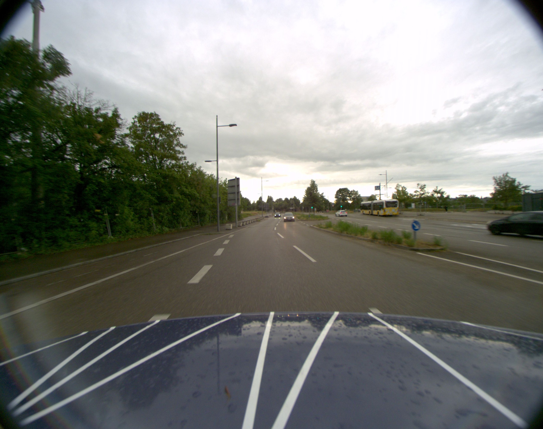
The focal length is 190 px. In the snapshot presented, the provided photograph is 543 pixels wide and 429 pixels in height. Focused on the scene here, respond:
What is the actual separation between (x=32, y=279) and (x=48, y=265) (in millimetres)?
1505

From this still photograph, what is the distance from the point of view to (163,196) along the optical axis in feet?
51.0

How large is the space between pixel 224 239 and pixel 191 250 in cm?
377

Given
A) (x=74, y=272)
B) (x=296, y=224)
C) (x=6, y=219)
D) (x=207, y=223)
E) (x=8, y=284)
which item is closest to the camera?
(x=8, y=284)

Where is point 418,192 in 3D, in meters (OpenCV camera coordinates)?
(25.87, -4.23, 33.88)

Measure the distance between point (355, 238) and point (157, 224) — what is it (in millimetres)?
13727

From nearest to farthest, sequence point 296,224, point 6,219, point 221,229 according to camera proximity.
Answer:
point 6,219, point 221,229, point 296,224

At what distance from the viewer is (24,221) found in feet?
23.2

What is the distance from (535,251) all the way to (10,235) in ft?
63.8

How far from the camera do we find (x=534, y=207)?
19.2 m

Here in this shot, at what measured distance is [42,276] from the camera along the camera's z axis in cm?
521

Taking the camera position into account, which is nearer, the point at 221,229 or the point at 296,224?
the point at 221,229

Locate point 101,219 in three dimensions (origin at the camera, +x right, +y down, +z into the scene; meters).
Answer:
(-8.85, 0.15, 9.84)

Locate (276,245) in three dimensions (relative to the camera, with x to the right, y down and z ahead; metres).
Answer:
(0.20, 1.56, 10.34)

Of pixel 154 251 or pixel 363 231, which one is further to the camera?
pixel 363 231

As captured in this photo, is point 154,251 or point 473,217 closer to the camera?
point 154,251

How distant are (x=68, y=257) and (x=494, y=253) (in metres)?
16.0

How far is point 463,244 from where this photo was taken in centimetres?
870

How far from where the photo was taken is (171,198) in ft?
50.1

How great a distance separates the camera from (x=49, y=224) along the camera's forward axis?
305 inches

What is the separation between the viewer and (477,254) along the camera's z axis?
680cm

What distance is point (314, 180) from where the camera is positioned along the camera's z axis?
115 ft

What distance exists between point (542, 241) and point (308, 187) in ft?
111
